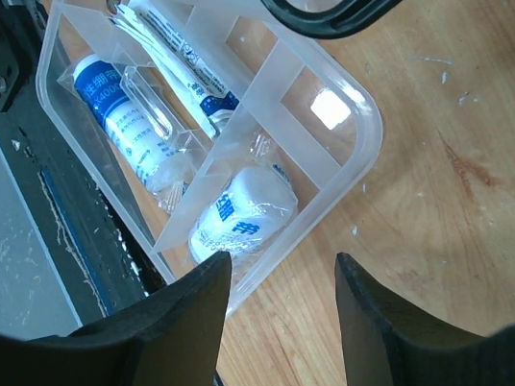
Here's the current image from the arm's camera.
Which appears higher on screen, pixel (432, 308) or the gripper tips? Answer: the gripper tips
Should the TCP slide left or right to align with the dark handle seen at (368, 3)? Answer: right
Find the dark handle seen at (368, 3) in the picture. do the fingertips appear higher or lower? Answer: lower
